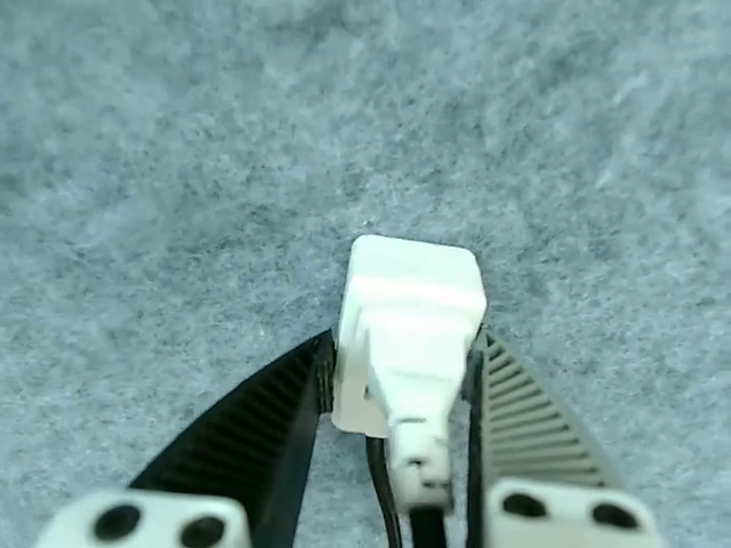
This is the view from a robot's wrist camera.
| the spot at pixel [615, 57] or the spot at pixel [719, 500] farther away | the spot at pixel [719, 500] |
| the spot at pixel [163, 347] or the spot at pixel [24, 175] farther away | the spot at pixel [163, 347] |
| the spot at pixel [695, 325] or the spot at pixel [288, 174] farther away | the spot at pixel [695, 325] |
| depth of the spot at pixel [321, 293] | 0.115 meters |
